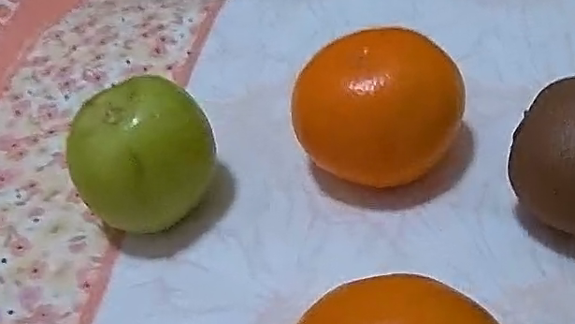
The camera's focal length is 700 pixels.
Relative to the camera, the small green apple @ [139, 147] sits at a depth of 21 centimetres.
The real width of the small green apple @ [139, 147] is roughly 5 centimetres.
